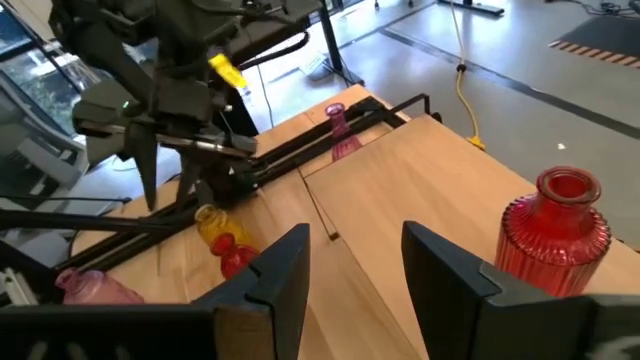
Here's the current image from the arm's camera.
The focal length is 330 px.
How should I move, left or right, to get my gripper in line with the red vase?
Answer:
right
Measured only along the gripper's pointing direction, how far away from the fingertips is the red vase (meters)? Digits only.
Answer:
0.075
